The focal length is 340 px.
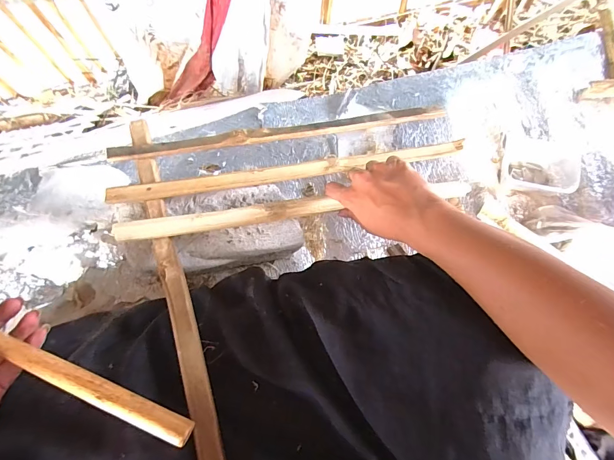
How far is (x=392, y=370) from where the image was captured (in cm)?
30.2

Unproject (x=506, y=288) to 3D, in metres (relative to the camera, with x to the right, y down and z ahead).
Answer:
(0.157, 0.046, 0.268)

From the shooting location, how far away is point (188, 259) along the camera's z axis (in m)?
0.44

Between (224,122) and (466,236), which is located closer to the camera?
(466,236)

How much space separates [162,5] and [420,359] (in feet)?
3.30

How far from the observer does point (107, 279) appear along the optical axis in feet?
1.69

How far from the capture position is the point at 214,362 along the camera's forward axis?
0.38m

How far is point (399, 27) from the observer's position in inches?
49.76

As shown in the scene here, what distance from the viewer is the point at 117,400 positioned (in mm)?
281

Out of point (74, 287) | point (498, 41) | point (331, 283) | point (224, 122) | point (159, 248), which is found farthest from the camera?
point (498, 41)

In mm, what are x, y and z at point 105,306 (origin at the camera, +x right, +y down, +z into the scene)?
(-295, 112, 501)

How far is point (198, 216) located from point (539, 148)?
569 mm

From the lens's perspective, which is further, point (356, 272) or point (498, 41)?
point (498, 41)

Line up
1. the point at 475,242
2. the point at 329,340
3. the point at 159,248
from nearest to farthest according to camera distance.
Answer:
1. the point at 475,242
2. the point at 329,340
3. the point at 159,248

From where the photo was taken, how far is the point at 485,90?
2.039ft

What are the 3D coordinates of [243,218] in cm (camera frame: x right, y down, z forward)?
(-8.0, -1.4, 43.0)

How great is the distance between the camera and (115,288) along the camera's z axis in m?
0.51

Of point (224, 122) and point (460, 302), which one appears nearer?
point (460, 302)

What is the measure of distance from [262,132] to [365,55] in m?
0.92

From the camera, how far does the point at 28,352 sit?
0.950 ft

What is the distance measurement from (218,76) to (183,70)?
0.401 ft

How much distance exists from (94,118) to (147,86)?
0.791ft

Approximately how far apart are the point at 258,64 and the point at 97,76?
69.4cm
